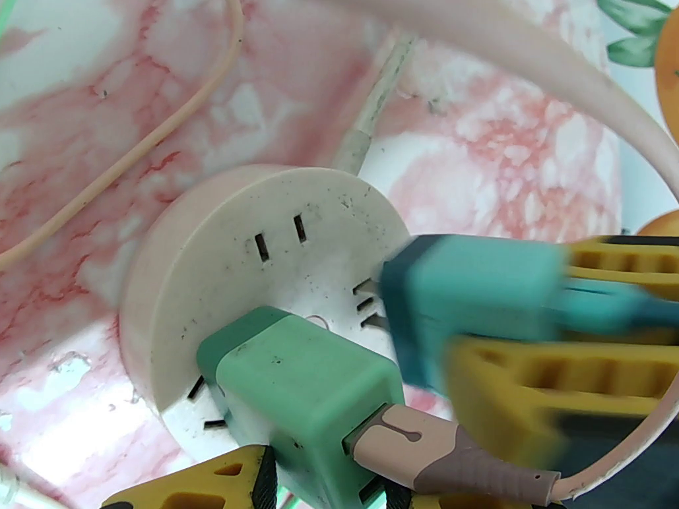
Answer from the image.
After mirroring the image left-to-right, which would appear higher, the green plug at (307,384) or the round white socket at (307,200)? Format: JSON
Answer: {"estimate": "the round white socket"}
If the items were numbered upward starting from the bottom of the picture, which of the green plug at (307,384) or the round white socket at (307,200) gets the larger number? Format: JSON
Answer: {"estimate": "the round white socket"}
